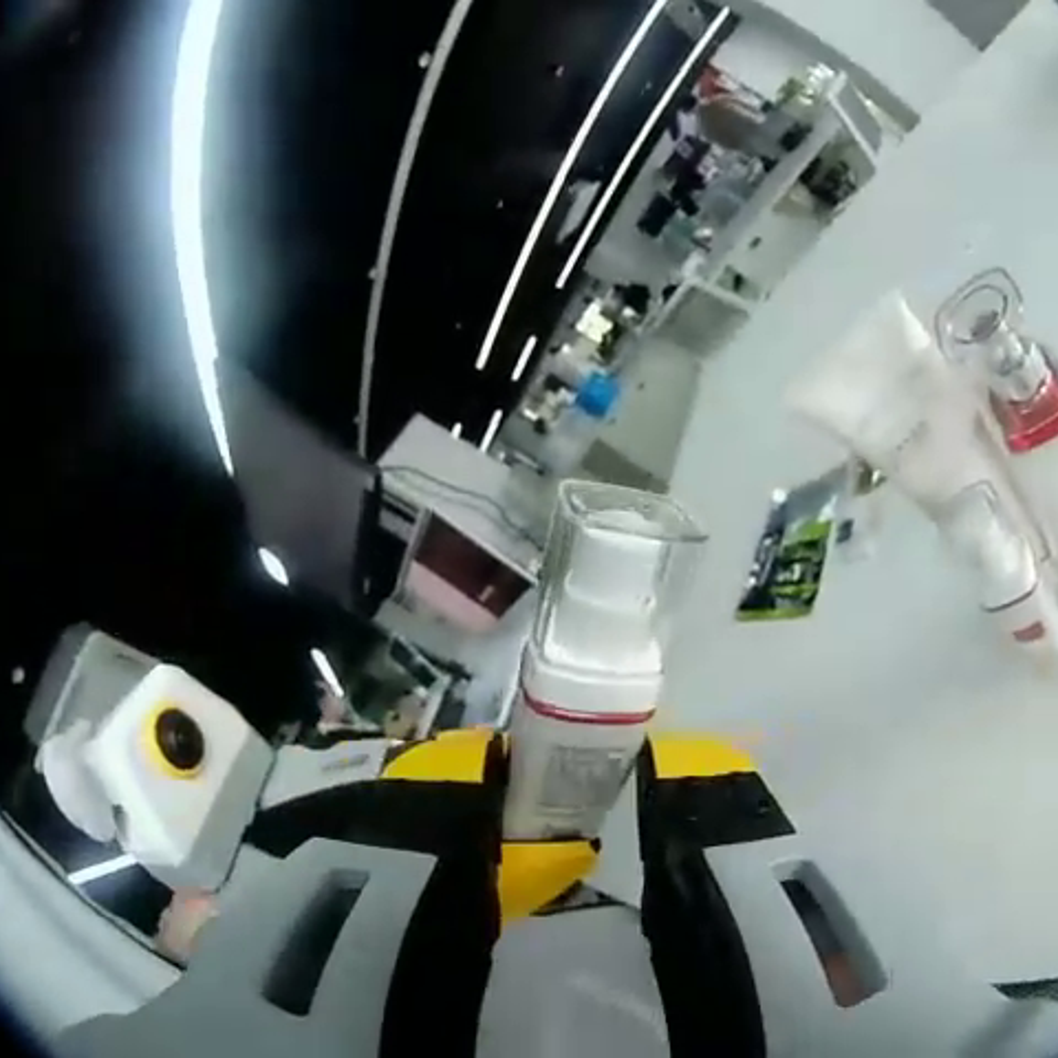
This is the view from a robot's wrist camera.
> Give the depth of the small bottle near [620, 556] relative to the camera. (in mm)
83 millimetres
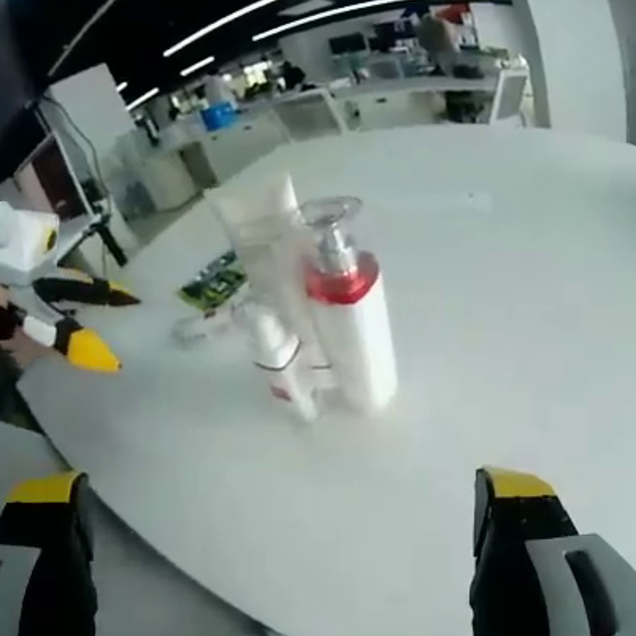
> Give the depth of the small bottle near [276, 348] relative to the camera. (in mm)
209 millimetres
